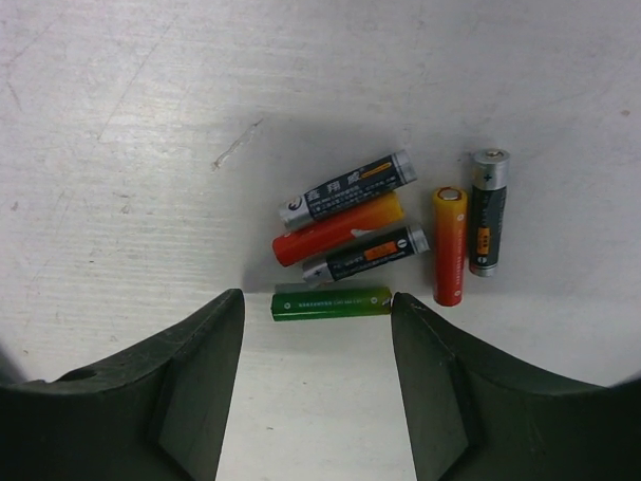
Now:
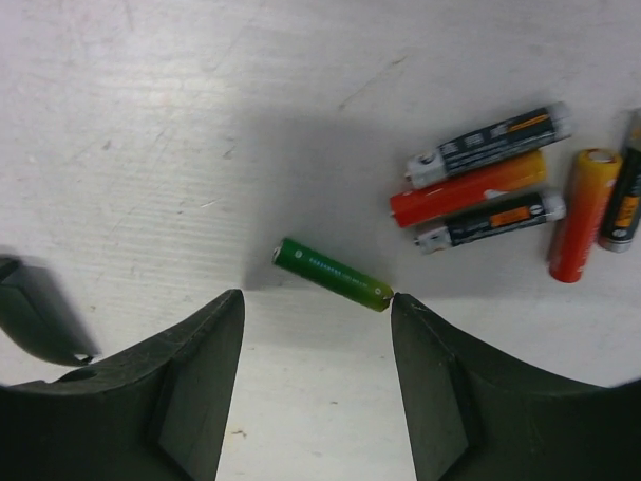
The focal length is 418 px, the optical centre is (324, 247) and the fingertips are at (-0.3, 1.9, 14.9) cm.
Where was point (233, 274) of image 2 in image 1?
[150, 315]
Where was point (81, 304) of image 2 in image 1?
[14, 349]
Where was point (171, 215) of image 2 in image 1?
[84, 264]
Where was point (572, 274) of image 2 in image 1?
[452, 298]
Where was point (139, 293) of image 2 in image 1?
[67, 336]
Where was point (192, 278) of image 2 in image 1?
[114, 320]
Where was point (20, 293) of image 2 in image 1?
out of view
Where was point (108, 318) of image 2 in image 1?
[41, 361]
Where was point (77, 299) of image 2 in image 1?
[9, 345]
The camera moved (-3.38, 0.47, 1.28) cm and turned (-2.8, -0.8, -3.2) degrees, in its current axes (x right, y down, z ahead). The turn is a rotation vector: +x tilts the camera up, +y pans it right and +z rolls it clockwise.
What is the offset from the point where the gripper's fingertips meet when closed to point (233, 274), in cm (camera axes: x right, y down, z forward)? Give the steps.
Same point in image 1: (150, 315)
Lens distortion: small
Without the rotation = (150, 315) rotated by (2.8, 0.8, 3.2) degrees = (155, 284)
Disparity in x = 155 - 233 = -78 px
Pixels from centre = 155 - 324 = -169 px
Depth = (focal length × move right - pixels from centre × move ahead) / disparity = (418 × (-3.38) - (-169) × 1.28) / (-78) = (-1412.84 - (-216.32)) / (-78) = -1196.52 / (-78) = 15.3 cm
Right of the camera = (x - centre x) × depth / focal length = (233 - 324) × 15.3 / 418 = -3.3 cm
Down from the camera = (y - centre y) × depth / focal length = (274 - 247) × 15.3 / 418 = 1.0 cm
Offset = (right, down, depth) - fingertips = (-3.3, 1.0, 15.3) - (-0.3, 1.9, 14.9) = (-3.0, -0.9, 0.4) cm
Between the fingers? maybe
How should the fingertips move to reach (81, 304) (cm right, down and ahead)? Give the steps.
Same point in image 1: (14, 349)
Lens distortion: small
Without the rotation = (14, 349) rotated by (2.8, 0.8, 3.2) degrees = (21, 310)
Disparity in x = 21 - 81 = -60 px
Pixels from centre = 21 - 324 = -303 px
Depth = (focal length × move right - pixels from centre × move ahead) / disparity = (418 × (-3.38) - (-303) × 1.28) / (-60) = (-1412.84 - (-387.84)) / (-60) = -1025 / (-60) = 17.1 cm
Right of the camera = (x - centre x) × depth / focal length = (81 - 324) × 17.1 / 418 = -9.9 cm
Down from the camera = (y - centre y) × depth / focal length = (304 - 247) × 17.1 / 418 = 2.3 cm
Offset = (right, down, depth) - fingertips = (-9.9, 2.3, 17.1) - (-0.3, 1.9, 14.9) = (-9.6, 0.4, 2.2) cm
Between the fingers? no
